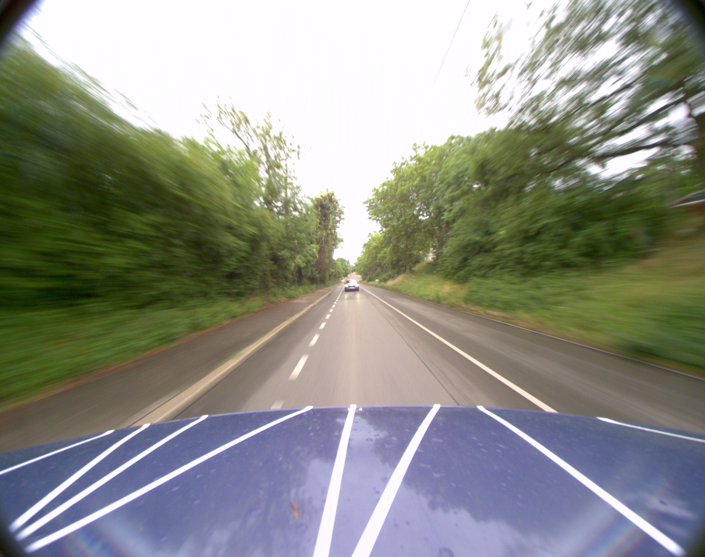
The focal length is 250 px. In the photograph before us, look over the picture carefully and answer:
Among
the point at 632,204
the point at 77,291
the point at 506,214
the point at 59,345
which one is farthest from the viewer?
the point at 506,214

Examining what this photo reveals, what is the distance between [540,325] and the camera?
7.65 metres

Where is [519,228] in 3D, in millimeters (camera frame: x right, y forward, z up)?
(6558, 9807, 2077)

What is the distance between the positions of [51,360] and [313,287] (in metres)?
24.7

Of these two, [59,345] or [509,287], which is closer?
[59,345]

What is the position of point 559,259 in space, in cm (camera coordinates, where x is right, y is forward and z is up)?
(760, 917, 79)

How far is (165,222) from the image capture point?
5.42 metres

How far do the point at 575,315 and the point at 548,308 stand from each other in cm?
129

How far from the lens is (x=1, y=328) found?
3260mm

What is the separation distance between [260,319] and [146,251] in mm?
4774

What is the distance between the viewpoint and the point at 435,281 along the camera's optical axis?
2218 centimetres

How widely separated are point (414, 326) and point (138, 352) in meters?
7.21

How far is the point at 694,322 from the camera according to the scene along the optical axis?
463 centimetres

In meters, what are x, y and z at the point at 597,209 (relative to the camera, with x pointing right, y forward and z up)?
(8.25, 8.39, 2.44)

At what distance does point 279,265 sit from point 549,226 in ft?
47.2

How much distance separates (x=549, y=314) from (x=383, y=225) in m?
22.7

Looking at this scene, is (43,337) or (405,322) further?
(405,322)

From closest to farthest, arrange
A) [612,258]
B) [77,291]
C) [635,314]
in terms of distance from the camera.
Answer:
[77,291] → [635,314] → [612,258]

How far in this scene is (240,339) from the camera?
6.54 m

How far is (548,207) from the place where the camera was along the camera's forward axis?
936 centimetres

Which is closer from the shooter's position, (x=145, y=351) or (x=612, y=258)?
(x=145, y=351)

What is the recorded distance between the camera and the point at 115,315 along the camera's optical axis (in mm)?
5010

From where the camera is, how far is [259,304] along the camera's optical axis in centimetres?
1188
